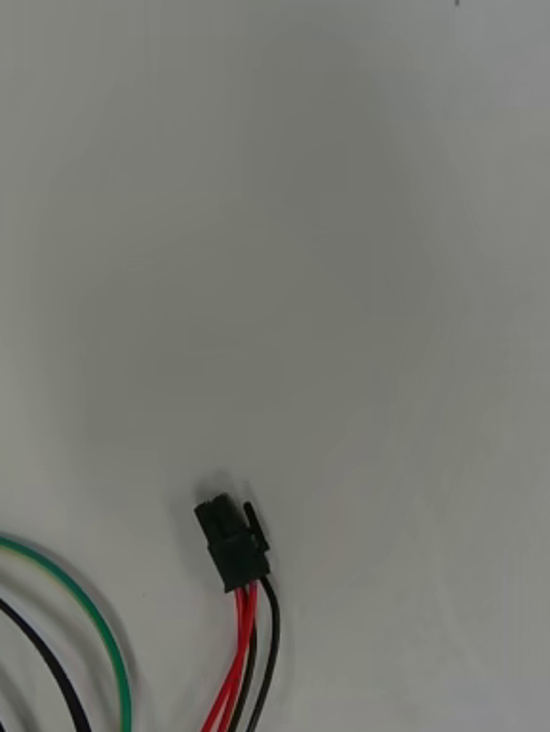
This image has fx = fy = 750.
> What depth does the camera see the surface at (400,229) at? Round it. Don't use digits.
twenty-one centimetres
> camera to the surface at (495,603) distance pls
Round it. Don't use digits.
twenty-one centimetres
> How far is the surface at (2,637) from where the picture was taken? Round it. Don't use digits.
twenty centimetres
> Please compute the straight-line distance between the surface at (400,229) and the surface at (2,637). Round it. Don't use digits.
sixteen centimetres
> What is the distance between the camera and the surface at (478,694)? Round it. Don't use digits.
twenty-one centimetres
> please estimate depth for the surface at (109,721)
Round it. Don't use digits.
twenty centimetres
> Work out how far the surface at (410,238) is from the camera's viewpoint. Round it. Don't use digits.
twenty-one centimetres
